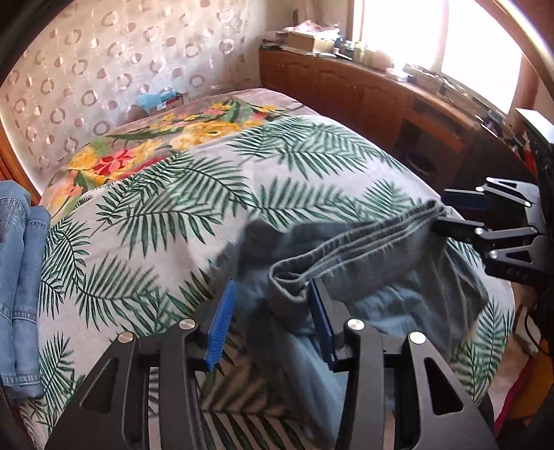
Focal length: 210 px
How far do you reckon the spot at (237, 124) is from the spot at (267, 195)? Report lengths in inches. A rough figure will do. 31 inches
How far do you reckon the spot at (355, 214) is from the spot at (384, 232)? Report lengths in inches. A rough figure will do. 2 inches
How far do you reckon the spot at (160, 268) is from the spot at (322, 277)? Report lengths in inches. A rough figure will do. 5 inches
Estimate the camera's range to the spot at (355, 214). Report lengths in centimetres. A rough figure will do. 21 centimetres
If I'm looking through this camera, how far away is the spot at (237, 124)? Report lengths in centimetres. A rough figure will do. 86 centimetres
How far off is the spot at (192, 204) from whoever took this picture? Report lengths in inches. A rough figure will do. 8 inches
